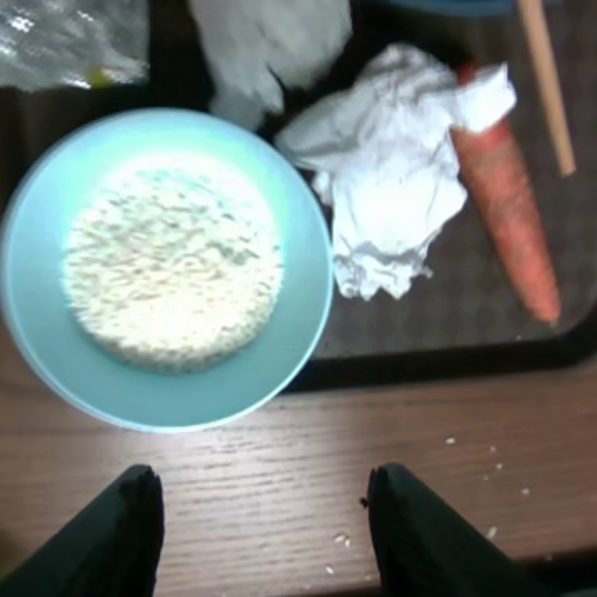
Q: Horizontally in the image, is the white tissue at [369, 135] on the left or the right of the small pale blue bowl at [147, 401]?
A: Right.
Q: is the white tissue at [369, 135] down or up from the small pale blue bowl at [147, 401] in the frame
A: Up.
